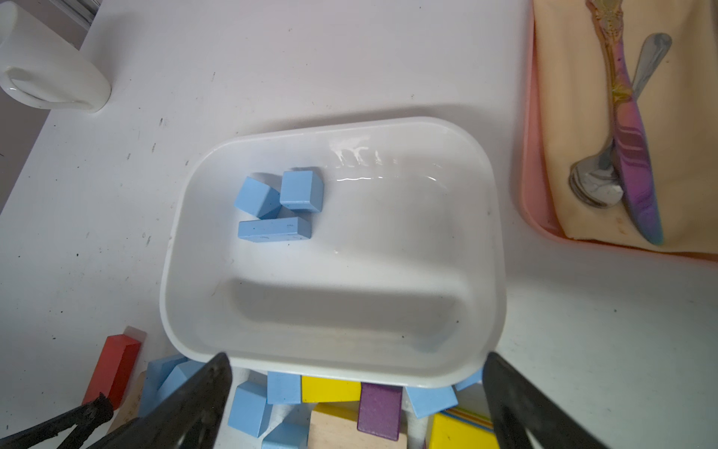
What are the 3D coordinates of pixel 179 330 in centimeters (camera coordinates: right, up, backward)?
(-13.3, -7.6, -18.8)

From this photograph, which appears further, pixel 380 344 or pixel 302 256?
pixel 302 256

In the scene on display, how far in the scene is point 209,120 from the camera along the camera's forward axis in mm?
317

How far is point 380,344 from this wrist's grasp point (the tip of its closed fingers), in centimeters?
12.1

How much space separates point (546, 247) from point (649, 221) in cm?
6.4

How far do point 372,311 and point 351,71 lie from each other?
243 mm

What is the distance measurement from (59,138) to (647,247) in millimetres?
690

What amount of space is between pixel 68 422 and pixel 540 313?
1.223 ft

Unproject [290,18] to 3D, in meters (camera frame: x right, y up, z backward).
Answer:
(-0.087, 0.248, -0.328)

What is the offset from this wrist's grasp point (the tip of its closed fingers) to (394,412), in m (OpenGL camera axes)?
(0.026, -0.072, -0.079)

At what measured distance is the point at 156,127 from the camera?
0.335 metres

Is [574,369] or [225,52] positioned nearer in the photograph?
[574,369]

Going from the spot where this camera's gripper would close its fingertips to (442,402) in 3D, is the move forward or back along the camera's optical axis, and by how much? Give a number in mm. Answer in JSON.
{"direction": "forward", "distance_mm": 75}

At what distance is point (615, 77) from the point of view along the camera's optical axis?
0.690 feet

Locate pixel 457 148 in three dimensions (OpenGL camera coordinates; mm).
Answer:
(73, 50, -182)

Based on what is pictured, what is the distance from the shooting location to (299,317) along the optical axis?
232 millimetres

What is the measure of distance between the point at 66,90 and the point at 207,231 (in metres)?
0.303

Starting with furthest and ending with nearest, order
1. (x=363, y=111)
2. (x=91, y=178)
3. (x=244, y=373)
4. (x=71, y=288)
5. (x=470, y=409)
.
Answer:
(x=91, y=178)
(x=71, y=288)
(x=363, y=111)
(x=244, y=373)
(x=470, y=409)

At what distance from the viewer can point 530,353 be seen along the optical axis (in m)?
0.190

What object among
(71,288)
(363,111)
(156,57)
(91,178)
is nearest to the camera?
(363,111)

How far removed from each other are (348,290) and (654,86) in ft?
0.981

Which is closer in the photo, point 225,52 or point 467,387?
point 467,387

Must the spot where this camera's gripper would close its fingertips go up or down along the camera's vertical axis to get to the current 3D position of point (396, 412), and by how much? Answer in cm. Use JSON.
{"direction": "down", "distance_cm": 7.2}

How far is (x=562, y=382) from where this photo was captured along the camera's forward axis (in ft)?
0.595

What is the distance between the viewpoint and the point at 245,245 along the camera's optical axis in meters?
0.260

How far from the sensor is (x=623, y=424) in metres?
0.169

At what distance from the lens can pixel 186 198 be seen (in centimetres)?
21.4
